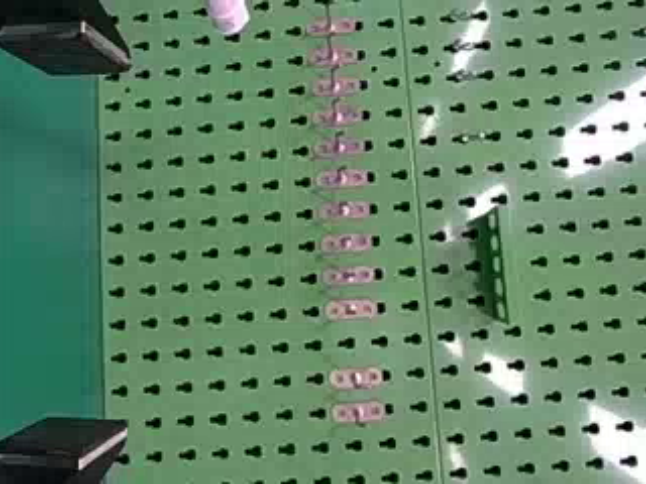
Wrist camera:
Looking at the green slotted bracket @ (501, 265) and the pegboard @ (251, 259), the camera sits closer to the green slotted bracket.
In camera coordinates, the surface at (150, 130) has a depth of 71.3 centimetres.
The surface at (566, 130) has a depth from the camera of 65.3 centimetres.
The camera sees the surface at (112, 230) at a depth of 71.1 centimetres.
From the lens, the surface at (336, 168) is about 68.0 centimetres away.
Along the camera's viewing axis, the surface at (354, 335) is 65.2 centimetres out.
Seen from the camera, the surface at (554, 380) lies at a depth of 62.1 centimetres.
